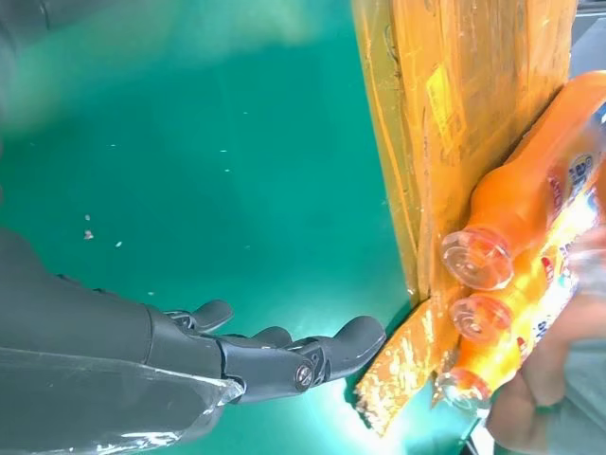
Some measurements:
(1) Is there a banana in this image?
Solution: no
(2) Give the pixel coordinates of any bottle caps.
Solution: column 478, row 259
